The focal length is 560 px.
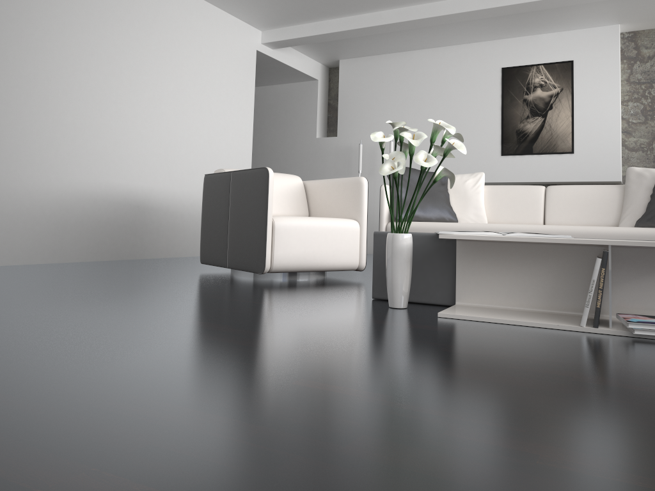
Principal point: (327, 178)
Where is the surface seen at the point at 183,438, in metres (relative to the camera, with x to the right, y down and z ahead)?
(-0.22, 0.40, 0.87)

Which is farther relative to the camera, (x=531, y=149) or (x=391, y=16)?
(x=531, y=149)

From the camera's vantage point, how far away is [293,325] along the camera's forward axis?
187cm

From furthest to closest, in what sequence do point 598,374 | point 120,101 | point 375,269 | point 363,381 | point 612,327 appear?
1. point 120,101
2. point 375,269
3. point 612,327
4. point 598,374
5. point 363,381

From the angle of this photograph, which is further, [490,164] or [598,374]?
[490,164]

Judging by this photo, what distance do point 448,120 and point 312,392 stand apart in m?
5.77

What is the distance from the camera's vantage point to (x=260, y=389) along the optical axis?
1145 mm

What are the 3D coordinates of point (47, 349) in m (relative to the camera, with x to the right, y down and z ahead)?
(-0.71, 0.44, 1.43)

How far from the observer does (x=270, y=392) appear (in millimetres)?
1126

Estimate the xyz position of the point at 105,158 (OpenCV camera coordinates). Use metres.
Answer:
(-1.76, -0.15, 4.48)

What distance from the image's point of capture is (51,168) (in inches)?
160

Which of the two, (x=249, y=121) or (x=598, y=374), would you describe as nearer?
(x=598, y=374)

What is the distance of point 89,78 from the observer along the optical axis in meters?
4.36

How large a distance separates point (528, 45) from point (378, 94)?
1.84 m

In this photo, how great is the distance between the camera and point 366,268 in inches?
177

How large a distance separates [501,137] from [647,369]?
16.7 ft

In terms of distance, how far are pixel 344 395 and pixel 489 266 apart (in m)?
1.39

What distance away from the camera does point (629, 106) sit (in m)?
5.96

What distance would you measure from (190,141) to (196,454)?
472 cm

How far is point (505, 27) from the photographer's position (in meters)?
6.00

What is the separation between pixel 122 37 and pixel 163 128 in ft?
2.79

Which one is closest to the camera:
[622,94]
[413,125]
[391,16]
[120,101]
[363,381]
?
[363,381]

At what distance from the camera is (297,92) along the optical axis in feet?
25.1
